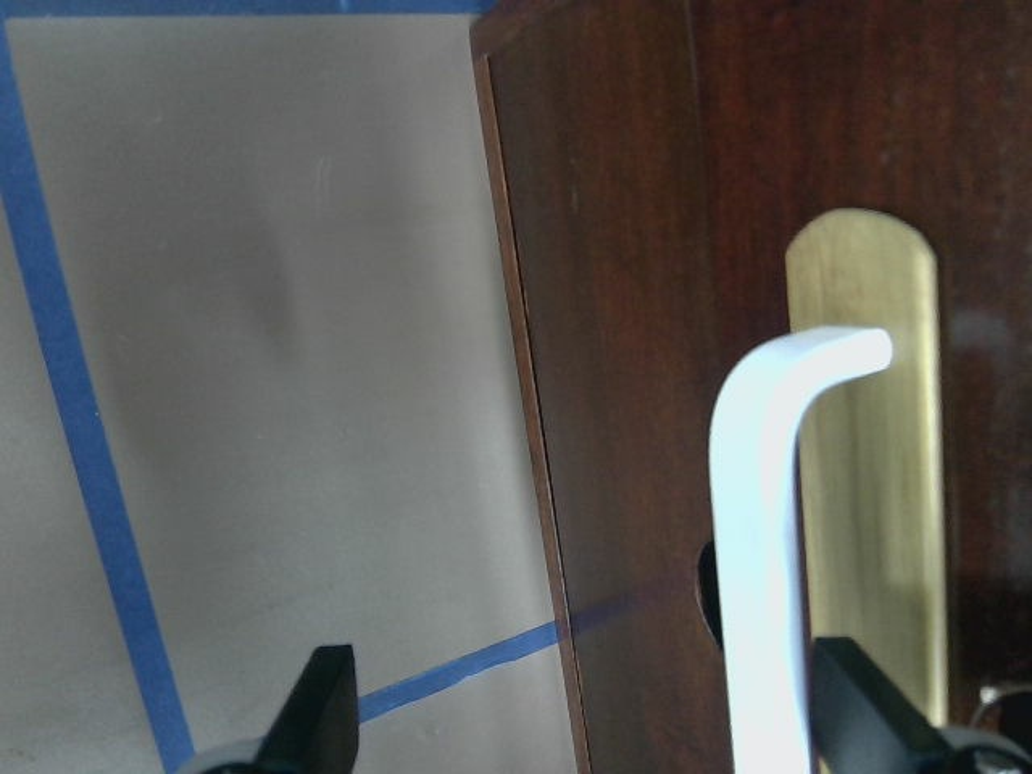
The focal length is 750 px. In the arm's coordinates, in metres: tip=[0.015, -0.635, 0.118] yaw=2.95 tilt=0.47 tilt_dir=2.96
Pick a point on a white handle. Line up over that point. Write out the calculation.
White handle: at (758, 531)
Where the gripper would land: (403, 519)
Gap right in the image ≈ 0.012 m
Gap up in the image ≈ 0.036 m
Image right, in the arm's axes = (cos(yaw), sin(yaw)) = (cos(2.95), sin(2.95)) = (-0.982, 0.190)
Image up, in the arm's axes = (-sin(yaw), cos(yaw)) = (-0.190, -0.982)
Move = gap right × image right + gap up × image up = 0.012 × (-0.982, 0.190) + 0.036 × (-0.190, -0.982) = (-0.019, -0.033) m
New position = tip + move = (0.015, -0.635) + (-0.019, -0.033) = (-0.004, -0.668) m
Distance to move = √((-0.019)² + (-0.033)²) = 0.038 m
Lined up before the move (within 0.02 m)? 0.038 ≥ 0.02, so no
